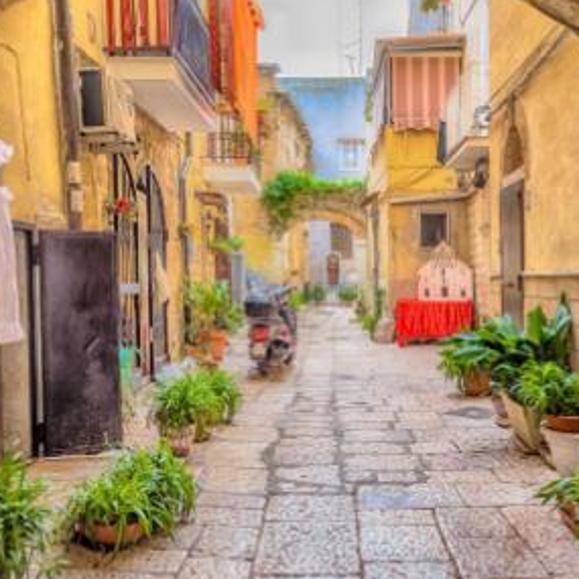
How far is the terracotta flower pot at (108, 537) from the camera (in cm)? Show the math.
Edge pixels: (77, 536), (148, 536)
True span: about 33.0 cm
Apparent span = 148 - 77 = 71 px
Focal length: about 670 px
Depth = focal length * true span / apparent span = 670 * 33.0 / 71 = 311.4 cm
